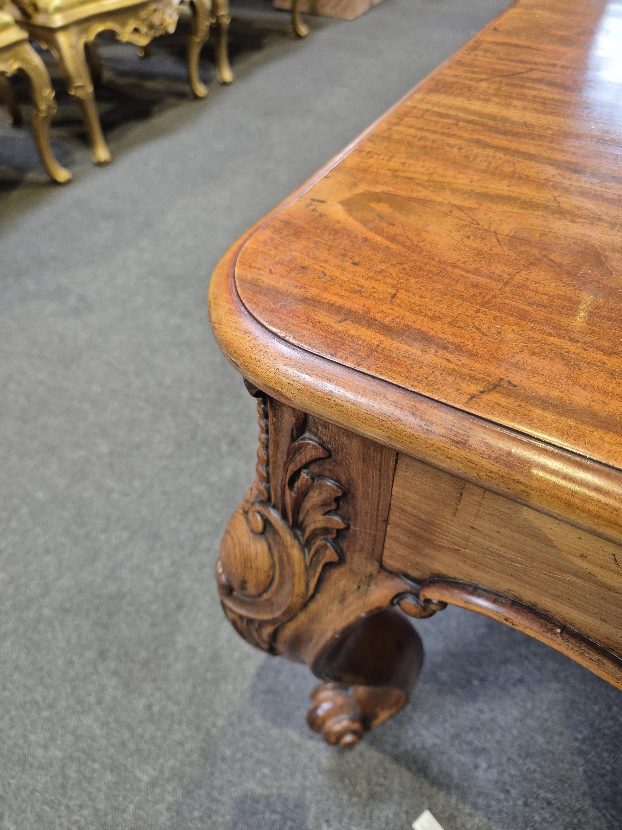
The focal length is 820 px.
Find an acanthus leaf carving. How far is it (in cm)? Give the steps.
Location: (279, 539)
Opposite edges: (254, 644), (304, 420)
Span in pixels = √((304 - 254)² + (644 - 420)²) = 230 px
Real span ≈ 23.1 cm
Depth = focal length × real span / span in pixels = 820 × 23.1 / 230 = 82.4 cm
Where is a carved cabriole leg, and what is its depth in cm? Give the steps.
Location: (323, 569)
Opposite edges: (279, 402), (358, 739)
Span in pixels = √((358 - 279)² + (739 - 402)²) = 346 px
Real span ≈ 34.6 cm
Depth = focal length × real span / span in pixels = 820 × 34.6 / 346 = 82.0 cm
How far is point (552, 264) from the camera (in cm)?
74.5
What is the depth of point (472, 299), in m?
0.703
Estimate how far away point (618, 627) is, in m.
0.652
